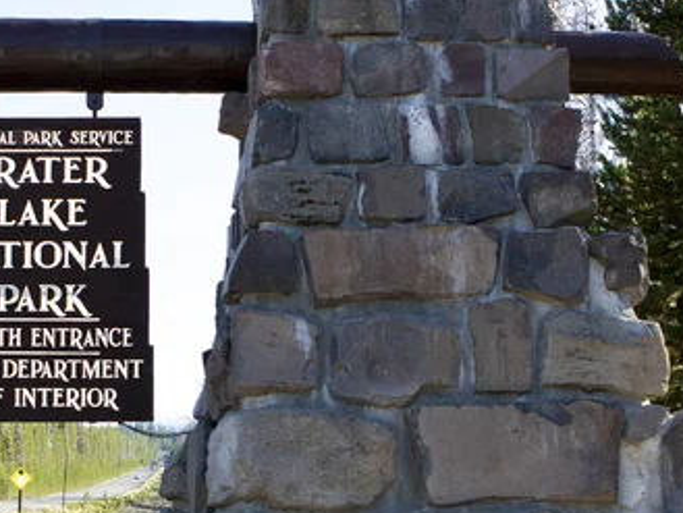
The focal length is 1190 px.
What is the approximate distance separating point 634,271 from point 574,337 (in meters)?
0.33

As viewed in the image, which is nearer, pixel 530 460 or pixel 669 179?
pixel 530 460

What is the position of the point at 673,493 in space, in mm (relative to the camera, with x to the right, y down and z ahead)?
(1058, 755, 3810)

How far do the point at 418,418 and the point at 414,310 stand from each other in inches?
14.0

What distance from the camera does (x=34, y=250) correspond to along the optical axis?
14.2 feet

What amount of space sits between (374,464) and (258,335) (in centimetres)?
52

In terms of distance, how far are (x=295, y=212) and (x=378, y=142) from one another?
14.7 inches

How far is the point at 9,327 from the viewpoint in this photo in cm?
435

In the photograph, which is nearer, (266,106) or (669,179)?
(266,106)

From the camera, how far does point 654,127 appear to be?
10.8m

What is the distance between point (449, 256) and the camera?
12.4ft

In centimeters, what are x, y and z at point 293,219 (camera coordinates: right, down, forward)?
(-15, -12, 374)

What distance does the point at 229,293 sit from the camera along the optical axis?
371cm

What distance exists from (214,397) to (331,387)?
393 mm

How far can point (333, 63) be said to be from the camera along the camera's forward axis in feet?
12.8

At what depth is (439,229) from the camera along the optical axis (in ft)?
12.4

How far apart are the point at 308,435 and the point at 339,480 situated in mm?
165

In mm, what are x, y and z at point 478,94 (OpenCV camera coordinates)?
(455, -538, 3977)

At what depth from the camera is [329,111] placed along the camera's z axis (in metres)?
3.87

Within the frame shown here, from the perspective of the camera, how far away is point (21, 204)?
433 centimetres

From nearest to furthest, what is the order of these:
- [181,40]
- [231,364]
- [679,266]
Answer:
[231,364] < [181,40] < [679,266]

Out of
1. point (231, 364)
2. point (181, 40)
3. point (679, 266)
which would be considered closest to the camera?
point (231, 364)

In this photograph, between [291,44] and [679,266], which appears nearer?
[291,44]
